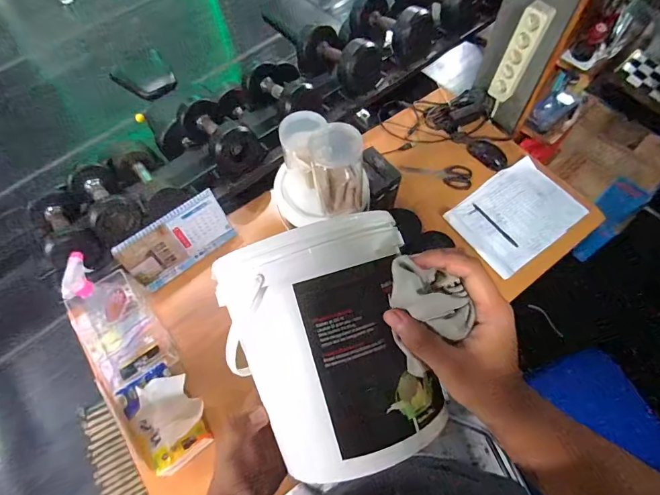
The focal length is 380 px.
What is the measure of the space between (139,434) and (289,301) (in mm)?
632

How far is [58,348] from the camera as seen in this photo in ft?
5.567

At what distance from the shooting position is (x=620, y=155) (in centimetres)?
156.5

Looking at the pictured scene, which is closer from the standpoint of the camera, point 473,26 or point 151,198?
point 151,198

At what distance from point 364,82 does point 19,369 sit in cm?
189.1

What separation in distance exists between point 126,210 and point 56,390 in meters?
1.254

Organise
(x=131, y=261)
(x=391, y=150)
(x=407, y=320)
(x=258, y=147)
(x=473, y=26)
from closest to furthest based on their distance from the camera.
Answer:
(x=407, y=320) → (x=131, y=261) → (x=258, y=147) → (x=391, y=150) → (x=473, y=26)

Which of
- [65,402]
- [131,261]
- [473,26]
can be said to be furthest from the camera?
[65,402]

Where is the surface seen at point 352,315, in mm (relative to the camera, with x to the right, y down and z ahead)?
(18, 54, 304)

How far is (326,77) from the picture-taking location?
1252 millimetres

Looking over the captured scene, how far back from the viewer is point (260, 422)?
1.161 feet

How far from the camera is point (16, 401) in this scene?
1678mm

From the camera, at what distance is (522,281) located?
3.075 feet

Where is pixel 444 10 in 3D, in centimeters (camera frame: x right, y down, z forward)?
(37.9, -78.8, 127.1)

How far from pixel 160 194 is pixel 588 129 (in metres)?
1.707

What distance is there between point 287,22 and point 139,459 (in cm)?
246.9

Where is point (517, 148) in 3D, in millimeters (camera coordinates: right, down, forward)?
(550, -290, 1124)

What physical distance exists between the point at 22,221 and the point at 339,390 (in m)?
2.525

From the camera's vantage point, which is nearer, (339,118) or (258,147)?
(258,147)

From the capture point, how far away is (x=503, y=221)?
100.3cm

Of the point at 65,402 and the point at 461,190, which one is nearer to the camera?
the point at 461,190

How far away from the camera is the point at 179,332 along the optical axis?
0.875m

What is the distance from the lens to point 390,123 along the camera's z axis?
1195 mm
